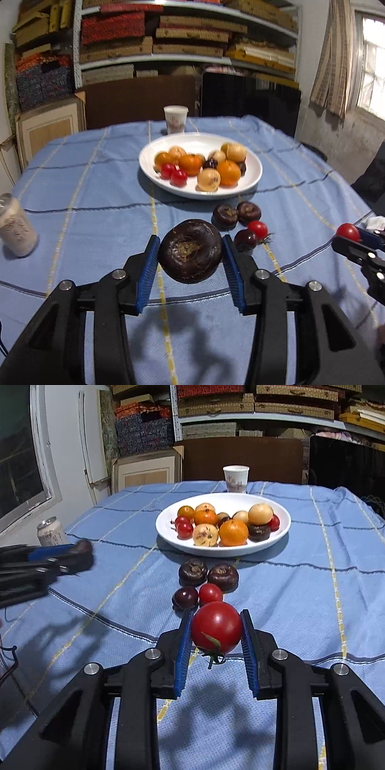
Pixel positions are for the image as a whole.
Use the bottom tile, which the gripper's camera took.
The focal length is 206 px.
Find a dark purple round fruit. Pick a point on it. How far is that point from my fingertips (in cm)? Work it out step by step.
Where the fingertips would meet: pixel (218, 620), depth ≈ 12.9 cm
Dark purple round fruit: pixel (185, 597), depth ≈ 23.4 cm
Ahead = object depth − fingertip depth = 23.4 − 12.9 = 10.5 cm
Right of the fingertips ≈ -3.8 cm
Down from the fingertips ≈ 0.3 cm
Distance = √(ahead² + right² + down²) = √(10.5² + (-3.8)² + 0.3²) = 11.2 cm
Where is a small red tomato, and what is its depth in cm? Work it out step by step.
Position in the image: (210, 593)
Opposite edges: (198, 596), (221, 590)
Span in pixels = √((221 − 198)² + (596 − 590)²) = 24 px
Physical span ≈ 2.7 cm
Distance = focal length × physical span / span in pixels = 206 × 2.7 / 24 = 23.2 cm
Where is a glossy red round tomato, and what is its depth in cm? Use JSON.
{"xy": [217, 627], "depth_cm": 10.4}
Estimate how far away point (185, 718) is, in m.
0.14
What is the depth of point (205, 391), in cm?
95.8
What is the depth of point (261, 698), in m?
0.07
